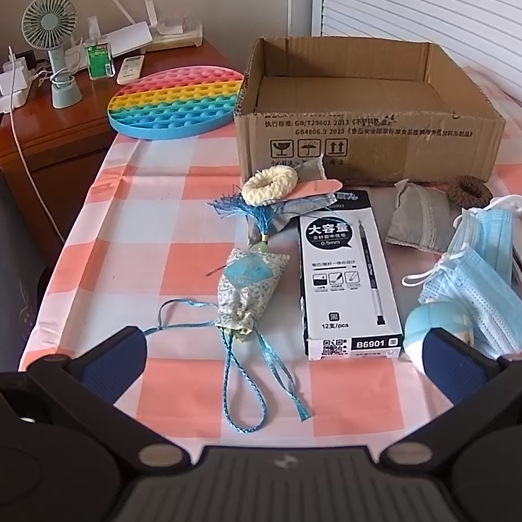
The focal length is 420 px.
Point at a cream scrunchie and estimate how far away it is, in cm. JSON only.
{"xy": [268, 185], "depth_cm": 33.5}
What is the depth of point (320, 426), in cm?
23.8
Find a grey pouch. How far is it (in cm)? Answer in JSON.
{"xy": [417, 219], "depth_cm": 34.5}
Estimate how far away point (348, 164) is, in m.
0.390
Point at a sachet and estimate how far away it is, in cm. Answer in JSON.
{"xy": [247, 289], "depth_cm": 28.8}
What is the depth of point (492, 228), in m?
0.308
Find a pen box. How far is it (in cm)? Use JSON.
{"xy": [346, 276], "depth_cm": 30.1}
